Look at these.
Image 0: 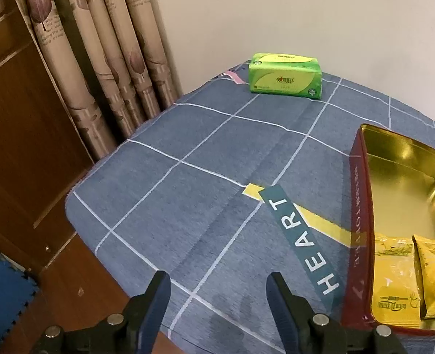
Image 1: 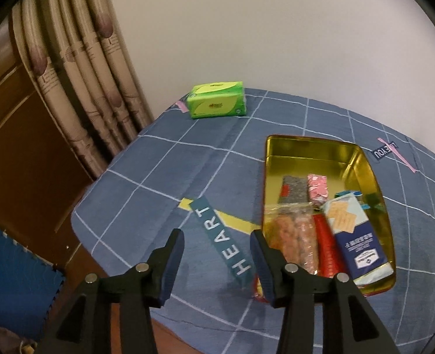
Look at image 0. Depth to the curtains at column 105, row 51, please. 58.1 centimeters.
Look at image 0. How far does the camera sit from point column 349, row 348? 5.0 centimeters.
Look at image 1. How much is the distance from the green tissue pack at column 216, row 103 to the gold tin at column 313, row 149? 23.6 centimeters.
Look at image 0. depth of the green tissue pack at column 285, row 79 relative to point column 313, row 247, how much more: 17.9 centimeters.
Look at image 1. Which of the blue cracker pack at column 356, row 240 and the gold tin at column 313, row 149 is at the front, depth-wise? The blue cracker pack.
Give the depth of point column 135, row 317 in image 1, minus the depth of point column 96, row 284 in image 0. -65.7 centimeters.
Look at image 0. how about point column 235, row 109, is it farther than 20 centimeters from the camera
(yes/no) Yes.
